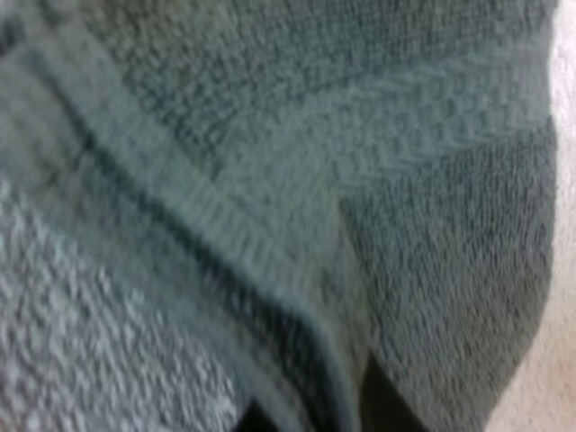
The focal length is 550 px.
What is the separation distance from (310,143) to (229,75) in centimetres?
2.2

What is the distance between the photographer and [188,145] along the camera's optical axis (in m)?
0.10

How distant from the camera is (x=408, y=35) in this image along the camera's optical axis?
12.5 centimetres

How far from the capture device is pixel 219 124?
10.0 centimetres

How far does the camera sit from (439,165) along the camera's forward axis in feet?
0.44

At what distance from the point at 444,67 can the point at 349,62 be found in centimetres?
2.9

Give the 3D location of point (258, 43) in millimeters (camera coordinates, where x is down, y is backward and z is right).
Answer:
(-35, -105, -8)

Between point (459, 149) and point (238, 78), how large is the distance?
0.06 m

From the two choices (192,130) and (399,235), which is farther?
(399,235)

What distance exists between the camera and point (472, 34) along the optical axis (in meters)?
0.14

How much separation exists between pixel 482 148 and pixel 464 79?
0.02 m

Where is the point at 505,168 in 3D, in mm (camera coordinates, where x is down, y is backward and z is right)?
(-16, -151, 56)

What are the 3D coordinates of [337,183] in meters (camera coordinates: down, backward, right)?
(-0.009, -0.118, 0.008)

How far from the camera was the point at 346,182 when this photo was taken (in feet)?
0.39

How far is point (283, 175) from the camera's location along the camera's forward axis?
0.11 m

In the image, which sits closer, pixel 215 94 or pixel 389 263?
pixel 215 94

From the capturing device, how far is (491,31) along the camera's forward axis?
0.14 m

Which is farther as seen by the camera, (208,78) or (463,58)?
(463,58)

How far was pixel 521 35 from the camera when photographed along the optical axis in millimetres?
146

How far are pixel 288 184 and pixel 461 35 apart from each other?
0.201 feet
